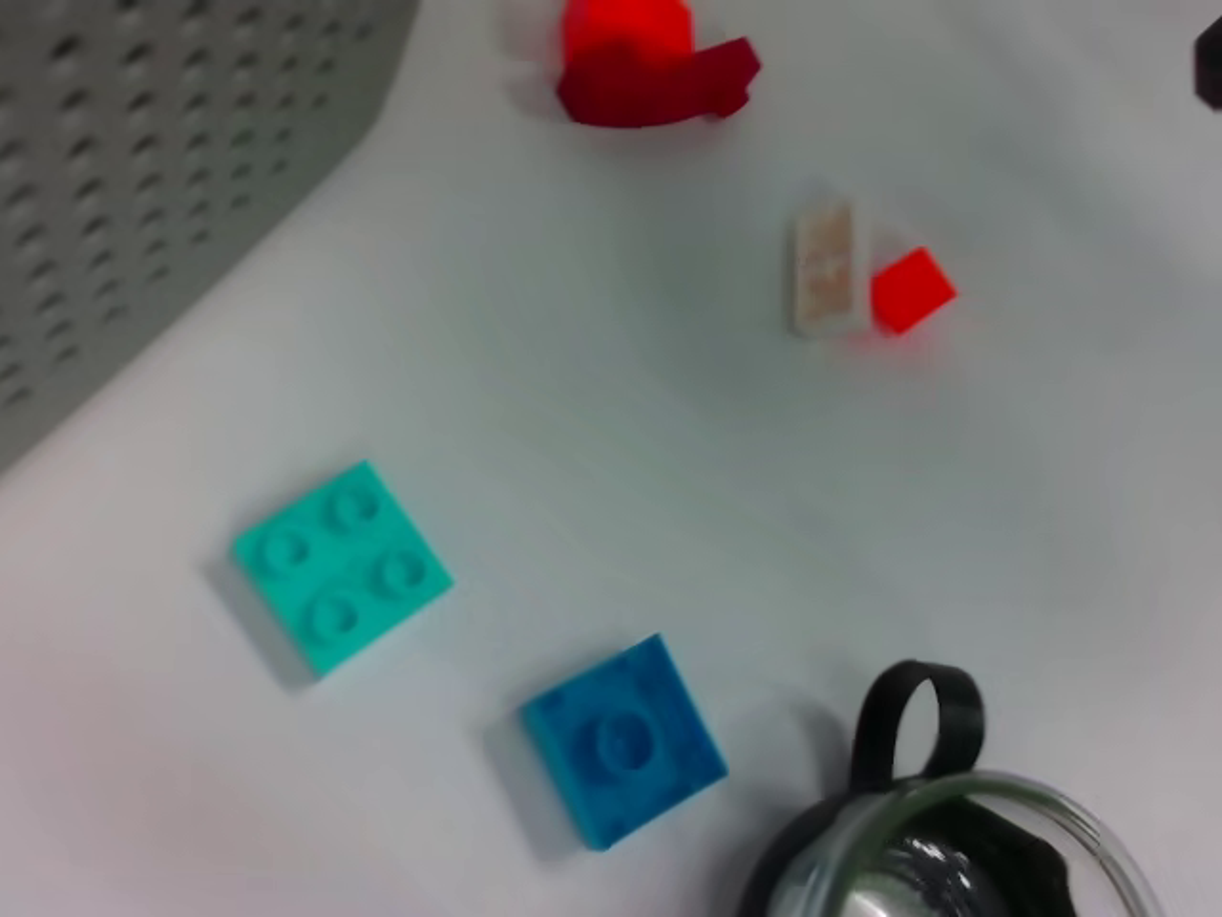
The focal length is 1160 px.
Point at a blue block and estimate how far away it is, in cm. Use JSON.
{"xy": [621, 736], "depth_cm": 23.3}
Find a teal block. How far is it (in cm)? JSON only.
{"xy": [340, 564], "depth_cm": 22.6}
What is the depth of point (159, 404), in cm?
23.5
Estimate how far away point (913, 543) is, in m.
0.280
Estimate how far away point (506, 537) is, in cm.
24.9
